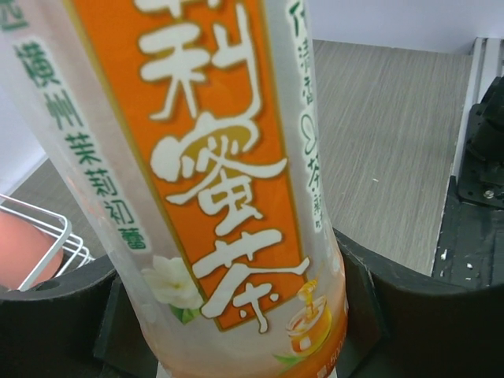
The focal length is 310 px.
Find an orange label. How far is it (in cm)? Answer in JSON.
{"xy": [186, 70], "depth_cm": 4.7}
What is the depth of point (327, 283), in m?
0.075
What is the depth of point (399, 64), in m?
0.619
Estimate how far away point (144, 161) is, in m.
0.051
